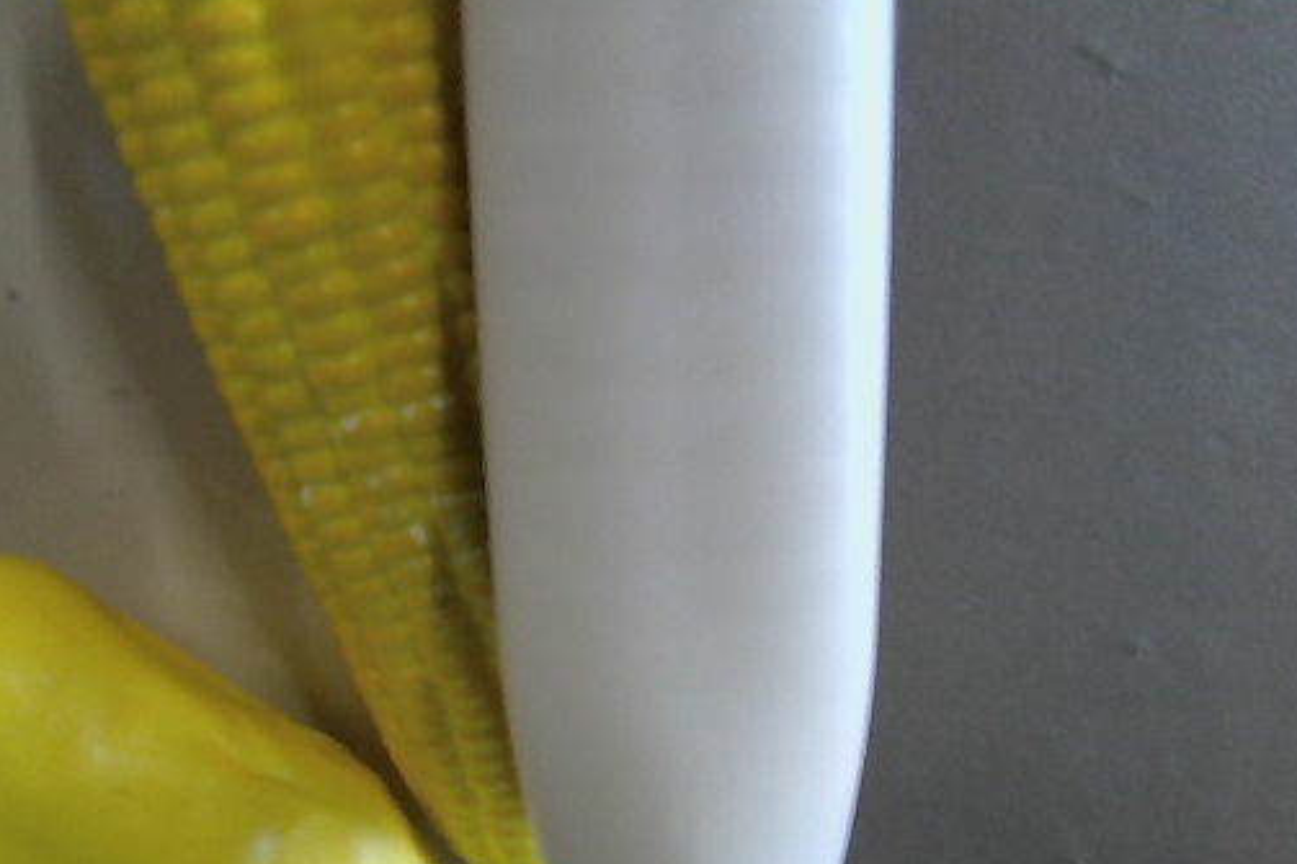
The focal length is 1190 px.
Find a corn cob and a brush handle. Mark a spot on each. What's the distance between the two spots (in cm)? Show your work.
Corn cob: at (290, 130), depth ≈ 12.0 cm
Brush handle: at (679, 143), depth ≈ 10.0 cm
Difference across the image ≈ 3.9 cm
Depth difference = 12.0 - 10.0 = 2.0 cm
Distance = √(difference across the image² + depth difference²) = √(3.9² + 2.0²) = 4.4 cm
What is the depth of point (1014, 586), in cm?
20.1
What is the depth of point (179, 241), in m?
0.129
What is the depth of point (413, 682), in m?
0.144
